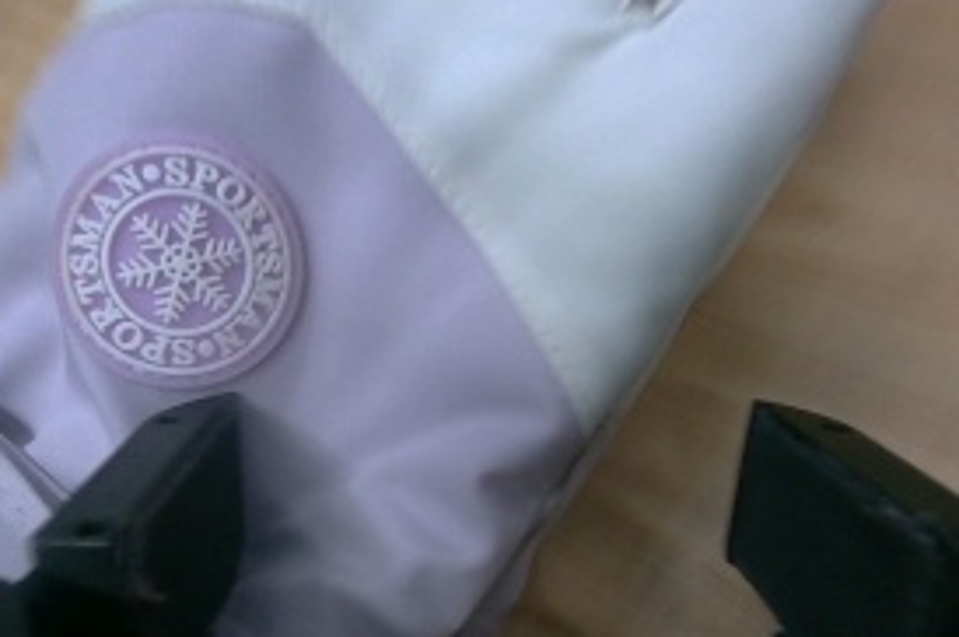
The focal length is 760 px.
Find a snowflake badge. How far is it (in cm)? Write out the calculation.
Position in the image: (180, 260)
Endpoints: (57, 266), (302, 266)
Size in pixels = 302 - 57 = 245 px
Real size ≈ 3.4 cm
Depth = focal length · real size / size in pixels = 760 · 3.4 / 245 = 10.5 cm
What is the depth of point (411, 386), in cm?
9.7
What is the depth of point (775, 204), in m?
0.148
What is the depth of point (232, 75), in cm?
10.5
